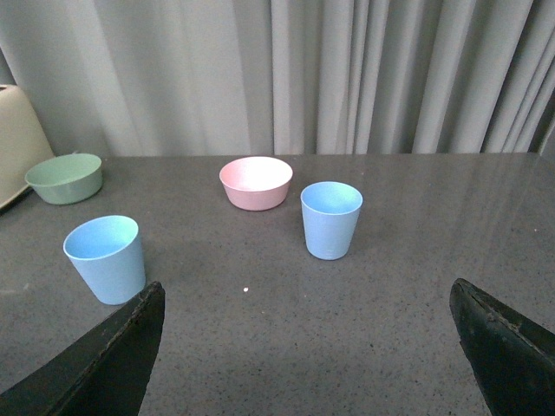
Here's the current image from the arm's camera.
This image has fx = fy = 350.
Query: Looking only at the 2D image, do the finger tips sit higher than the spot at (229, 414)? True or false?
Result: True.
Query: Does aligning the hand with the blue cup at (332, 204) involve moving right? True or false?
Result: true
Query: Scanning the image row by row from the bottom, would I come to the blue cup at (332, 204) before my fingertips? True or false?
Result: False.
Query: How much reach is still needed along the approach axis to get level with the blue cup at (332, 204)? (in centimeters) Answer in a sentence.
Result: The fingertips would come level with the blue cup at (332, 204) after a forward move of 33.9 centimeters.
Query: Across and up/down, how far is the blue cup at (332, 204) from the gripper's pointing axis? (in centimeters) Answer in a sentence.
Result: To center the blue cup at (332, 204) on the tool axis, the gripper moves 6.5 centimeters to the right and 15.7 centimeters down.
